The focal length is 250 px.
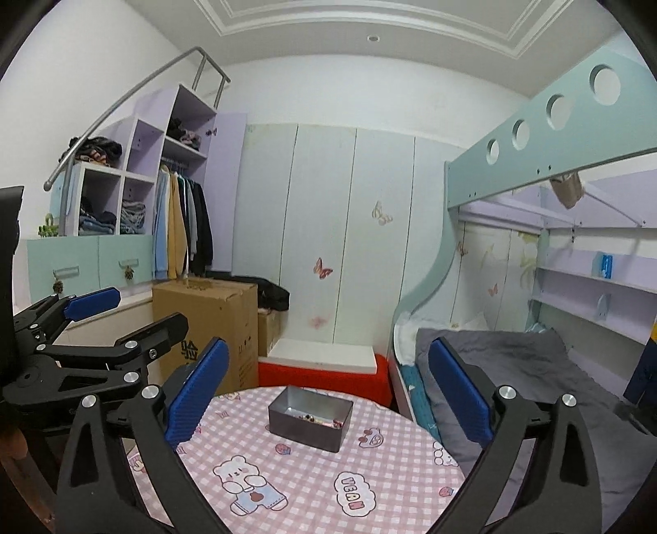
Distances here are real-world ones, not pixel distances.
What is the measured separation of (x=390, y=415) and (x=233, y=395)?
361 millimetres

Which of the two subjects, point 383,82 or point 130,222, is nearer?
point 130,222

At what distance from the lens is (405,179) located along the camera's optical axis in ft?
4.90

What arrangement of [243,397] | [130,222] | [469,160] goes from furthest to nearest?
[469,160]
[130,222]
[243,397]

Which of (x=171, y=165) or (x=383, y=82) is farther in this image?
(x=383, y=82)

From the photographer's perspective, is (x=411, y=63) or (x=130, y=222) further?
(x=411, y=63)

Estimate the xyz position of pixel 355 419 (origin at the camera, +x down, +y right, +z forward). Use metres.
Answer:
(0.323, 0.060, 0.473)

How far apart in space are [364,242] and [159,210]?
1200 millimetres

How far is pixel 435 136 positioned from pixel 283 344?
1712 millimetres

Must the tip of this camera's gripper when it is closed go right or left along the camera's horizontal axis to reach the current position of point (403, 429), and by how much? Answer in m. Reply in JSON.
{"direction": "right", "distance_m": 0.157}

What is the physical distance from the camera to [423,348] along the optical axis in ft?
4.11

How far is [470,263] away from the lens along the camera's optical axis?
149.9 cm

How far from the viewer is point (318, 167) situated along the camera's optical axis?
1.53 meters

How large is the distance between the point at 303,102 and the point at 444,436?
201.2cm

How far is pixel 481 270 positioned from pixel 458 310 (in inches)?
12.19

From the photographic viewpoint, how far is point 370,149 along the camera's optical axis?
149.6cm

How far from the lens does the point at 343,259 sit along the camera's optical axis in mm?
1581

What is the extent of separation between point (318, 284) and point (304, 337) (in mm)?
376

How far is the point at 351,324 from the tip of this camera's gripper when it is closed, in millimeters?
1534

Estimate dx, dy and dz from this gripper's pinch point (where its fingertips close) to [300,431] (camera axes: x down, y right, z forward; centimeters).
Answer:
(25.6, -5.0, 25.6)

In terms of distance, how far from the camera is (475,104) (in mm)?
1400

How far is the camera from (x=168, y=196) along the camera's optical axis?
1.11 metres

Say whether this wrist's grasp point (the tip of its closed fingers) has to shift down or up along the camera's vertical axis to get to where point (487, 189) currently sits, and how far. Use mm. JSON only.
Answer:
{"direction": "up", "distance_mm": 379}

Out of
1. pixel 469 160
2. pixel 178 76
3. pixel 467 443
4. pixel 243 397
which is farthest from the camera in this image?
pixel 178 76

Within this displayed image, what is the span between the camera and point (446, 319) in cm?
154.9

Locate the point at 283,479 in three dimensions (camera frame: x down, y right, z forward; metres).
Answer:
(0.334, -0.070, 0.294)

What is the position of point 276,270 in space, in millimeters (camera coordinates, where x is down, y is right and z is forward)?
(20, -329, 1622)
